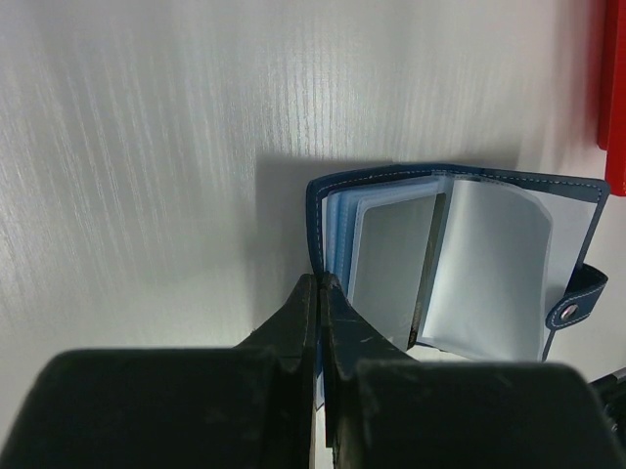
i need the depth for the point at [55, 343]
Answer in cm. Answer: Around 14.0 cm.
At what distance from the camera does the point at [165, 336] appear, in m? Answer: Around 0.157 m.
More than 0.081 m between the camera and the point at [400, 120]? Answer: Yes.
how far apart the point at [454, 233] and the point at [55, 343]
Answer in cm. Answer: Around 17.2 cm.
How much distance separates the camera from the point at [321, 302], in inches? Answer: Around 4.4 in.
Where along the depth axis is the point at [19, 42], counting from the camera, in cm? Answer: Around 10.4 cm.
